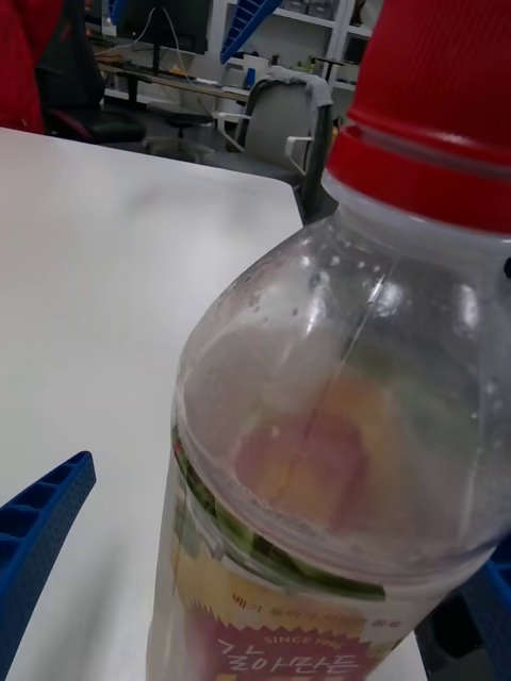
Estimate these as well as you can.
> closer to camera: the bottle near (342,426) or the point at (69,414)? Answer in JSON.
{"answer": "bottle near (342,426)"}
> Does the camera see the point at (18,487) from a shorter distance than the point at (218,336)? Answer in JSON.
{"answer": false}
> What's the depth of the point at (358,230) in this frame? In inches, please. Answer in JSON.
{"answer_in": 2.3}
